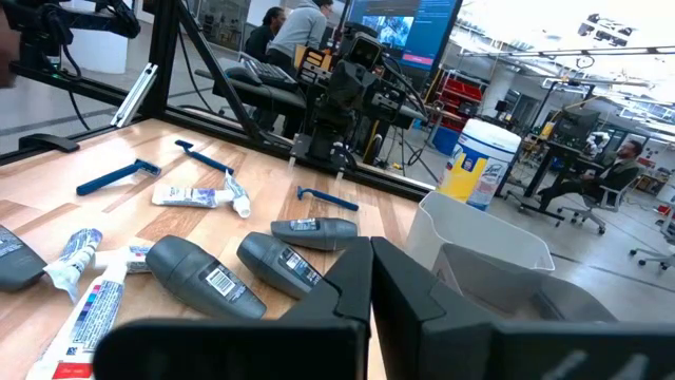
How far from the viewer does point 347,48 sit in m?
0.600

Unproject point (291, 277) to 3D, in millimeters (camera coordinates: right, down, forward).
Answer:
(-47, 85, 345)

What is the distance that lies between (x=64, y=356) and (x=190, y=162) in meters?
0.401

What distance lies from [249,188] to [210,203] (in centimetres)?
10.9

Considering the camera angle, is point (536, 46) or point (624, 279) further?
point (536, 46)

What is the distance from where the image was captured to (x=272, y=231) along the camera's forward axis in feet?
1.452

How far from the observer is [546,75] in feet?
14.728

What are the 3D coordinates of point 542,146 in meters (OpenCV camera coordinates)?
(2.515, -0.568, 4.181)

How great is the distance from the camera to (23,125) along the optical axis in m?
2.013

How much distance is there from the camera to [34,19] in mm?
637

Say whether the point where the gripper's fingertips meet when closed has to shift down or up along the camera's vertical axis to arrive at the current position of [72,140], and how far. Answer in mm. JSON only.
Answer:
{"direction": "up", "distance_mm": 94}

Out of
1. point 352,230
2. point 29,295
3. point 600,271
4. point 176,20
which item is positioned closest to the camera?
point 29,295

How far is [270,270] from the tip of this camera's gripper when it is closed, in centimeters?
25.7

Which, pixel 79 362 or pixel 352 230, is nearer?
pixel 79 362

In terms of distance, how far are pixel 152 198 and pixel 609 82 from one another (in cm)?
550.3

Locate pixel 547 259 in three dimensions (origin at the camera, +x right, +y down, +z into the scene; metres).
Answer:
(0.311, 0.099, 0.504)

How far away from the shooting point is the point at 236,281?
0.311 meters

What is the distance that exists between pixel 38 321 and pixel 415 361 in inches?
11.72

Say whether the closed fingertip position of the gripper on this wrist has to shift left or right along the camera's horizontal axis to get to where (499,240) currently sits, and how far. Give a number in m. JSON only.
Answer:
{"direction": "right", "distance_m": 0.264}

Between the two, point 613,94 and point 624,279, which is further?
point 613,94

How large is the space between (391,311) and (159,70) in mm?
750

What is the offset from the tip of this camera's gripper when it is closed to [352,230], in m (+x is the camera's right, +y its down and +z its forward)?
(0.009, 0.033, 0.352)

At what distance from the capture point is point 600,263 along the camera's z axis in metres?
3.495

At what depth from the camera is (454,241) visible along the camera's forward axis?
1.993ft

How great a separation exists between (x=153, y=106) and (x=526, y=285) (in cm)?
73.5

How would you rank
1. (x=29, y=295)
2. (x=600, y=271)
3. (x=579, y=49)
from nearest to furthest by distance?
(x=29, y=295) < (x=600, y=271) < (x=579, y=49)

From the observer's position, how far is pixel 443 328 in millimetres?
55
